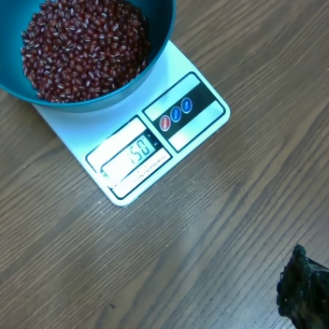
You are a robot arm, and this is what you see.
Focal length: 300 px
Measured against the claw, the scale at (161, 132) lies right.
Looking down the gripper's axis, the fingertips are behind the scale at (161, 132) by 21.3 cm.
